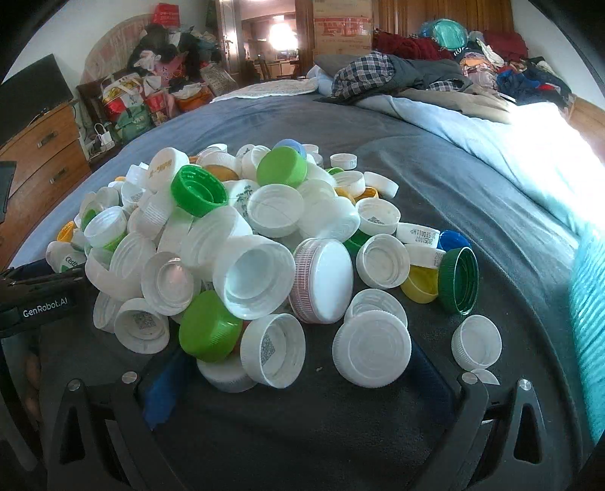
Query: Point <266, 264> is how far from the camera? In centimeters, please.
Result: Estimated at 8.9 cm.
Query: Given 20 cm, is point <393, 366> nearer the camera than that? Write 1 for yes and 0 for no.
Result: 1
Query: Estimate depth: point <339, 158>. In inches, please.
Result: Point <339, 158> sits about 9.8 in away.
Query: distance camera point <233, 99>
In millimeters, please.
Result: The camera is 680 mm from point <233, 99>.
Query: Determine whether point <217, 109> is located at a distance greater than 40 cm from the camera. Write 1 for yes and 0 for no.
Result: 1
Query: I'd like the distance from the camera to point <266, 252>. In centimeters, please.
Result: Somewhere near 8.8 cm.
